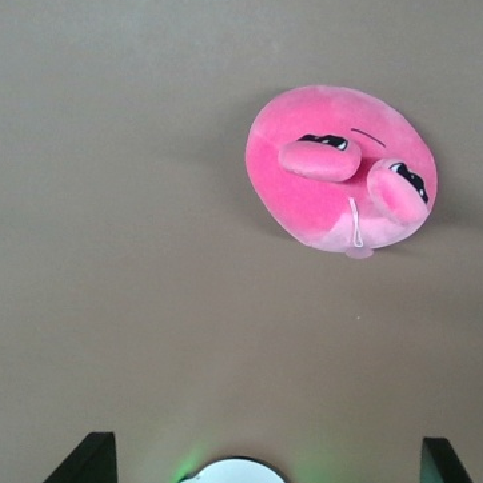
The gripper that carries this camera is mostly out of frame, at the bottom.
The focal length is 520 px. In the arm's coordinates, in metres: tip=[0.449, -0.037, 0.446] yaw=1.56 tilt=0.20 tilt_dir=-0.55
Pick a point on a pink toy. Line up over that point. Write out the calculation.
Pink toy: at (340, 168)
Spot straight below the gripper: (327, 248)
Error right in the image ≈ 0.015 m
Error up in the image ≈ 0.079 m
Image right, in the arm's axes = (cos(yaw), sin(yaw)) = (cos(1.56), sin(1.56)) = (0.011, 1.000)
Image up, in the arm's axes = (-sin(yaw), cos(yaw)) = (-1.000, 0.011)
Move = error right × image right + error up × image up = 0.015 × (0.011, 1.000) + 0.079 × (-1.000, 0.011) = (-0.079, 0.016) m
Target = tip + move = (0.449, -0.037) + (-0.079, 0.016) = (0.370, -0.021) m
Length of the move = √((-0.079)² + 0.016²) = 0.081 m
Lined up before moving (within 0.02 m)? 0.081 ≥ 0.02, so no
